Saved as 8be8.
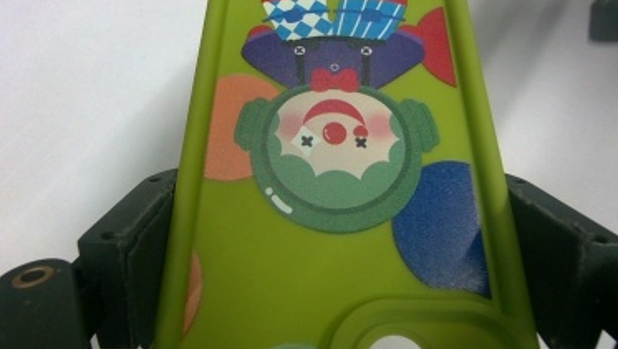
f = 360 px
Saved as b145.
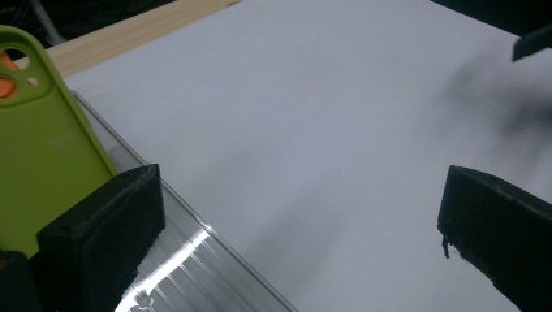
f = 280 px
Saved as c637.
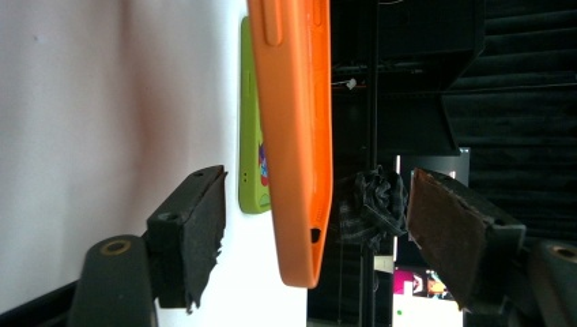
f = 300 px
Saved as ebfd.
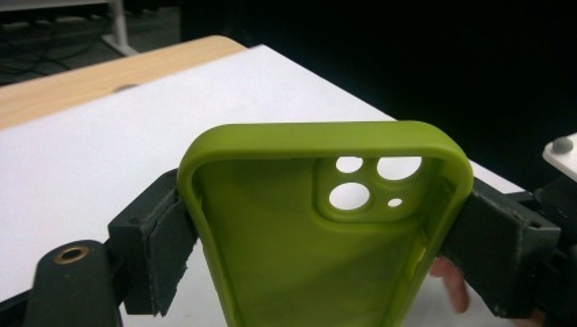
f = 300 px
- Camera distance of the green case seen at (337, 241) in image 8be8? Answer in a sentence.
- Seen from the camera, the green case seen at (337, 241) in image 8be8 lies at a depth of 0.072 metres.
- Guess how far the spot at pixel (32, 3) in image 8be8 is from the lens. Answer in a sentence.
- Measured from the camera, the spot at pixel (32, 3) in image 8be8 is 0.198 metres away.
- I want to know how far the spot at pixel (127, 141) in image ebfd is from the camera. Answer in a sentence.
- Looking through the camera, the spot at pixel (127, 141) in image ebfd is about 0.295 metres away.
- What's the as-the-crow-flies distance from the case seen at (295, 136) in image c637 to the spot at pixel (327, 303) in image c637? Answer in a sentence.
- The case seen at (295, 136) in image c637 and the spot at pixel (327, 303) in image c637 sit about 1.731 metres from each other.
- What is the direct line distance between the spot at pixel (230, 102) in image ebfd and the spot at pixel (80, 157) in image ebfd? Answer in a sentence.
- As the crow flies, the spot at pixel (230, 102) in image ebfd to the spot at pixel (80, 157) in image ebfd is 0.177 metres.
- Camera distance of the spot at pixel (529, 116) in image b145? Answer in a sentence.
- The camera sees the spot at pixel (529, 116) in image b145 at a depth of 0.342 metres.
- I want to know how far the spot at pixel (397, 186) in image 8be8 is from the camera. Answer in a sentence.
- The z-distance from the camera to the spot at pixel (397, 186) in image 8be8 is 0.076 metres.
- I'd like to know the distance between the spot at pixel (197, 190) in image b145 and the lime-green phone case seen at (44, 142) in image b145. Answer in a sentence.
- The vector from the spot at pixel (197, 190) in image b145 to the lime-green phone case seen at (44, 142) in image b145 has a length of 0.107 metres.
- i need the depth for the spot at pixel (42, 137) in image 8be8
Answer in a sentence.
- The distance between the lens and the spot at pixel (42, 137) in image 8be8 is 0.172 metres.
